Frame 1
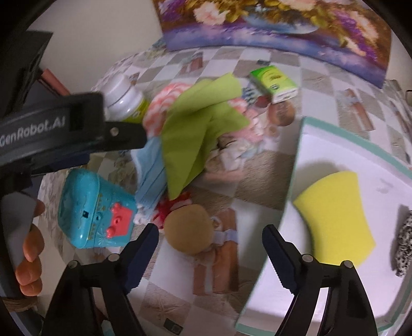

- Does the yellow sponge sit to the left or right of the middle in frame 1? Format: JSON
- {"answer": "right"}
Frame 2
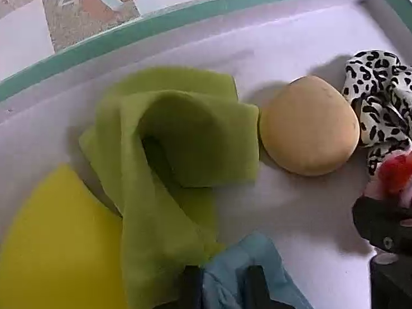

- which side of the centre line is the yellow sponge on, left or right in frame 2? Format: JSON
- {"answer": "left"}
